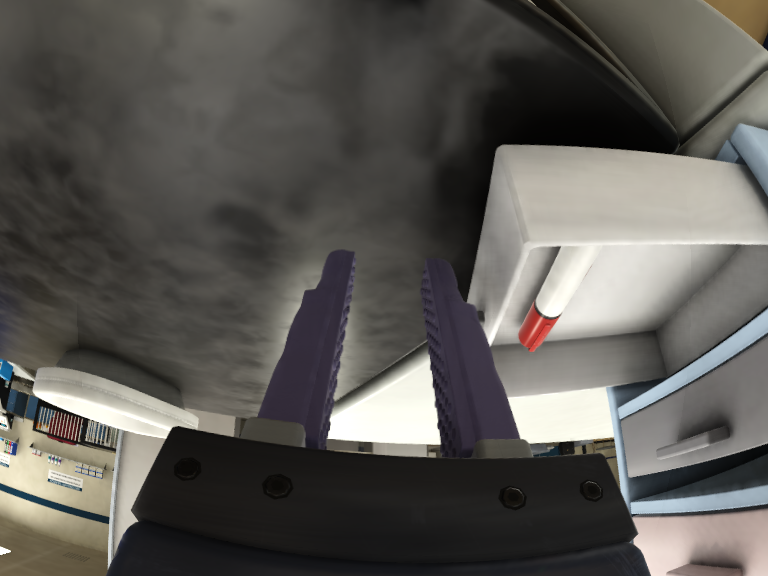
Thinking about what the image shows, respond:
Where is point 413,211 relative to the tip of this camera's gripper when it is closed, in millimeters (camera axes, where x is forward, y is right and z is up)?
(29, 13, 32)

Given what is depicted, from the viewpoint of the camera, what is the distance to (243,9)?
0.336 feet

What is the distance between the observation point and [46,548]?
4.21 meters

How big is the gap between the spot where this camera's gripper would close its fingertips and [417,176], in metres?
0.05

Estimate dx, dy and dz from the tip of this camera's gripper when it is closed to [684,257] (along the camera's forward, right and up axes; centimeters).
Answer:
(1.5, 17.5, 1.1)

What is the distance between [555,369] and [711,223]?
0.19 m

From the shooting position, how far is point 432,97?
0.453ft

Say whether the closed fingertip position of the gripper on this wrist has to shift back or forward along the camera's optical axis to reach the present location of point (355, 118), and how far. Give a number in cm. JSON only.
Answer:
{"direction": "back", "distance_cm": 2.1}

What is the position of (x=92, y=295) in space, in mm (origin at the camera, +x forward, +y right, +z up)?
(271, -249, -6)

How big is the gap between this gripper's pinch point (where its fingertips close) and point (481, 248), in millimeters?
44

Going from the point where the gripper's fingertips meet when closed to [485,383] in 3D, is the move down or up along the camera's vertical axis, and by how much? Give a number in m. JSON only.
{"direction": "down", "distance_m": 0.031}

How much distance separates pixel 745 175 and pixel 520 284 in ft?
0.44

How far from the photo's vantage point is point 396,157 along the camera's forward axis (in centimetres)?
16.5

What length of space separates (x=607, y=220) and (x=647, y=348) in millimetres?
230

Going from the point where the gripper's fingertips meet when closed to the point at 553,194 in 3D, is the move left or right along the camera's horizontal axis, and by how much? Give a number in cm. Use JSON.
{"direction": "right", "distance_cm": 5.2}

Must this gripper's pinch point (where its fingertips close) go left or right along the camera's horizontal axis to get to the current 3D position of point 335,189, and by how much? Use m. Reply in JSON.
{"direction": "left", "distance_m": 0.025}

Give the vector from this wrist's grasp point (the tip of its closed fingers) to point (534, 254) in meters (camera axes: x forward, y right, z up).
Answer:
(0.016, 0.073, 0.010)

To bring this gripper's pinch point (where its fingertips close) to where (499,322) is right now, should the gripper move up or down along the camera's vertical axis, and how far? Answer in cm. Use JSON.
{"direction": "down", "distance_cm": 2.1}

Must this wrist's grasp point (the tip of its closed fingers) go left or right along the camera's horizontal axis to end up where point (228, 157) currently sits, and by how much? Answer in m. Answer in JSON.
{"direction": "left", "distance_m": 0.072}

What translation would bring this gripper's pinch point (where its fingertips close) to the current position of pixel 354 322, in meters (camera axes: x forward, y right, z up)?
(0.142, -0.026, -0.034)
